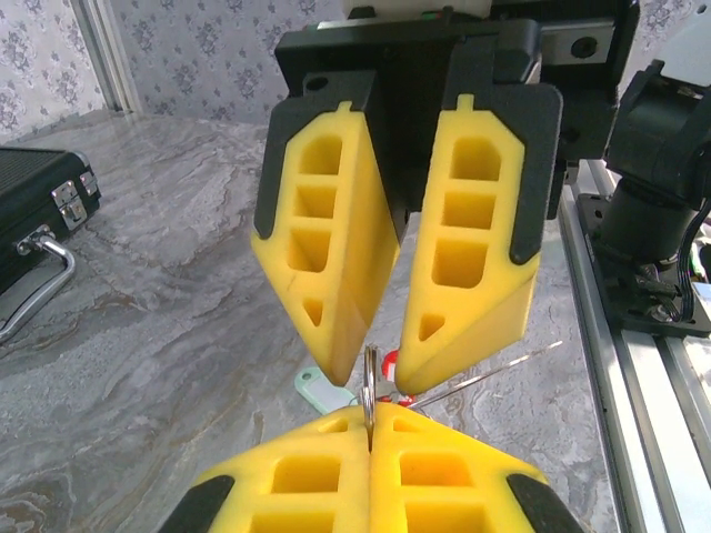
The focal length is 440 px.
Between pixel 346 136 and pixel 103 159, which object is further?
pixel 103 159

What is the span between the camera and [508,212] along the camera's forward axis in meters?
0.090

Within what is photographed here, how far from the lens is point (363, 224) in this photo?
4.42 inches

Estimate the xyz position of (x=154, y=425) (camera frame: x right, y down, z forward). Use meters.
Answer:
(-0.122, 0.094, 0.257)

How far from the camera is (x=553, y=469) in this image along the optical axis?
0.778ft

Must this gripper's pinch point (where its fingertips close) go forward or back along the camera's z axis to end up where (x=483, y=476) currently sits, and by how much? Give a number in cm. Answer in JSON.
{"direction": "back", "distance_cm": 3.0}

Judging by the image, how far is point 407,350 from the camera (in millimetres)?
90

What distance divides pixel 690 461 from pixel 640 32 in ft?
1.727

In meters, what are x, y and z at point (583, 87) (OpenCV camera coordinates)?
(0.062, -0.050, 0.120)

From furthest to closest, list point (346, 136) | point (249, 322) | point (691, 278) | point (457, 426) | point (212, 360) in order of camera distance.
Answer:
point (691, 278) → point (249, 322) → point (212, 360) → point (457, 426) → point (346, 136)

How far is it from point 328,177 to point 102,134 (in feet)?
2.131

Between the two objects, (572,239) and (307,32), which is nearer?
(307,32)

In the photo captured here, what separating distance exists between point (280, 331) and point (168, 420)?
0.305ft

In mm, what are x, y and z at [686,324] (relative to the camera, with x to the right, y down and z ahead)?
(237, 42, 314)

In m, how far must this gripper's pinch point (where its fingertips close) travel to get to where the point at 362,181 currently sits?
0.059

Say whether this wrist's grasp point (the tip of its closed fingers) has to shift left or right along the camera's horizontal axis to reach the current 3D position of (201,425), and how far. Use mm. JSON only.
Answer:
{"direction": "left", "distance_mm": 96}

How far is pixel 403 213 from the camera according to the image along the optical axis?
15.6 centimetres

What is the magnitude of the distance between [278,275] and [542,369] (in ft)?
0.805

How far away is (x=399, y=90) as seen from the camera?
0.120 metres

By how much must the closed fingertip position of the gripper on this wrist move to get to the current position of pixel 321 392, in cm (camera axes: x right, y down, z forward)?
(-2.6, 4.4, 18.3)

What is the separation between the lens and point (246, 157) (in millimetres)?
557

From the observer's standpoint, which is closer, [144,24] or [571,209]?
[571,209]

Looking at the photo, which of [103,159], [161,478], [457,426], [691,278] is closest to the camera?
[161,478]

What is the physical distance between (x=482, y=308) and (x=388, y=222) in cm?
5.4

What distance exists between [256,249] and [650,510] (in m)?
0.246

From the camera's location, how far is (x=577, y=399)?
0.273 meters

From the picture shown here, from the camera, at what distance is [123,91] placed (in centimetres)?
76.7
